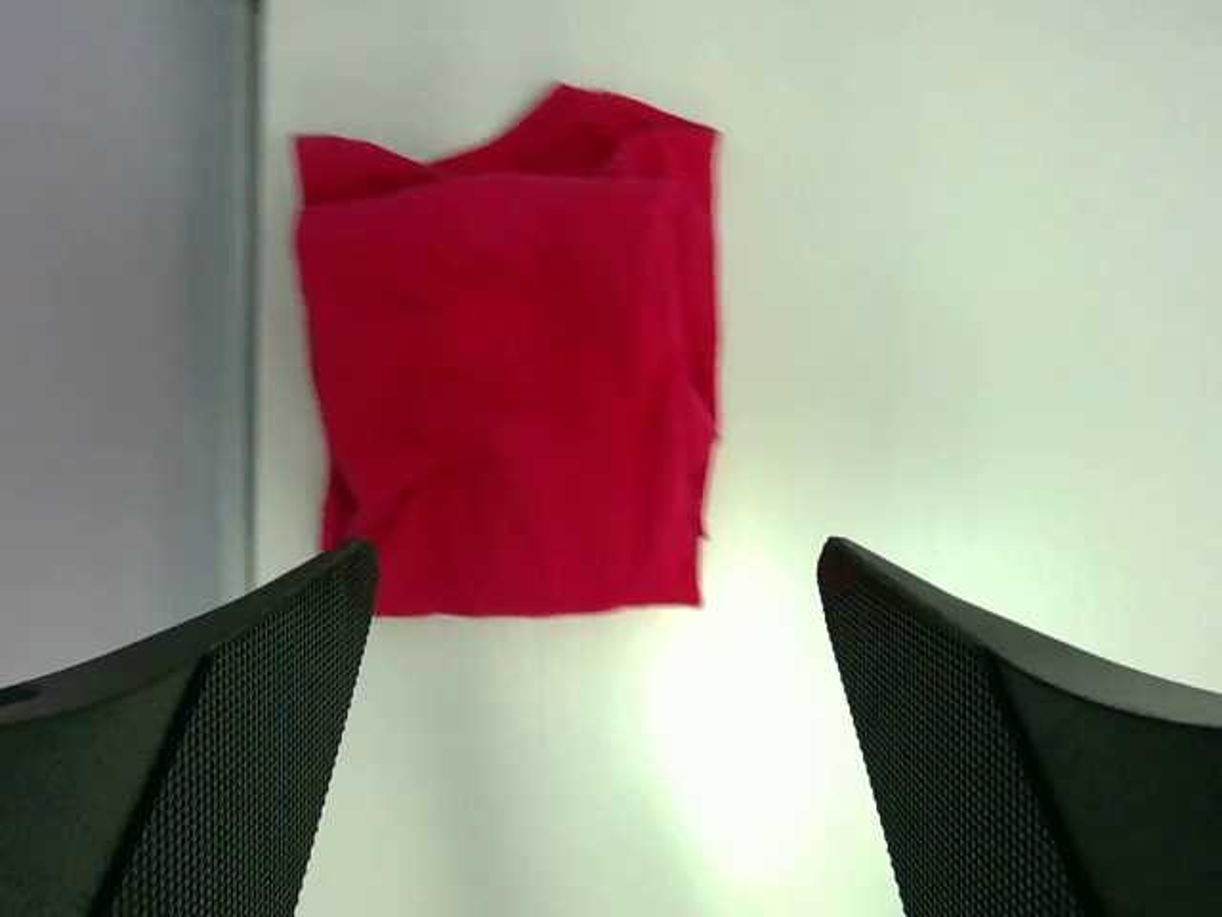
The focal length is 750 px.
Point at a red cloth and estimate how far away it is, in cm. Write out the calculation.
Location: (510, 297)
Opposite edges: (505, 135), (510, 612)
Size in the image = √((510 − 505)² + (612 − 135)²) = 477 px
Physical size ≈ 22.7 cm
Distance = focal length × physical size / size in the image = 750 × 22.7 / 477 = 35.7 cm
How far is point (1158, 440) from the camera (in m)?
0.38
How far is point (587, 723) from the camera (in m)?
0.36
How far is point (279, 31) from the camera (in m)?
0.36
